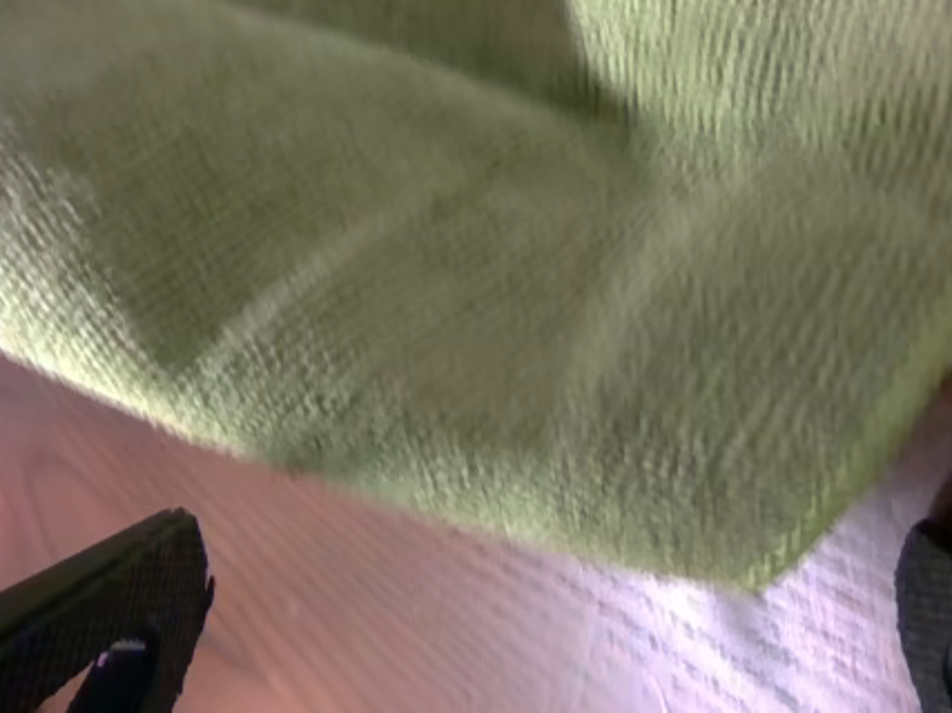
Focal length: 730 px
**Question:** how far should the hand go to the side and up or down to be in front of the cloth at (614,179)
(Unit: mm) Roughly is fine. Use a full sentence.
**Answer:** The lateral and vertical move bringing the gripper in line with the cloth is 10 mm to the right and 44 mm up.

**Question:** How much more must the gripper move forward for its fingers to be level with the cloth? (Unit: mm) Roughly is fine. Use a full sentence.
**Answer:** To be level with the cloth, the gripper must still advance 35 mm.

